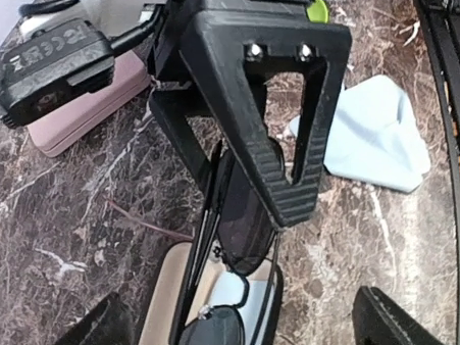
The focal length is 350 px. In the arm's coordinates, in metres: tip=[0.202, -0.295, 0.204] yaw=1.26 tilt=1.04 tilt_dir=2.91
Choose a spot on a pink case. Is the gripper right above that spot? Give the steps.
Pink case: pixel (62, 128)
Going straight down, the gripper lands at: (275, 326)
Gap right in the image ≈ -0.227 m
Gap up in the image ≈ 0.201 m
Image right, in the arm's axes = (cos(yaw), sin(yaw)) = (cos(1.26), sin(1.26)) = (0.306, 0.952)
Image up, in the arm's axes = (-sin(yaw), cos(yaw)) = (-0.952, 0.306)
Move = gap right × image right + gap up × image up = -0.227 × (0.306, 0.952) + 0.201 × (-0.952, 0.306) = (-0.261, -0.155) m
Goal = tip + move = (0.202, -0.295) + (-0.261, -0.155) = (-0.059, -0.450) m
Length of the move = √((-0.261)² + (-0.155)²) = 0.304 m
Lined up (within 0.02 m)? 0.304 ≥ 0.02, so no
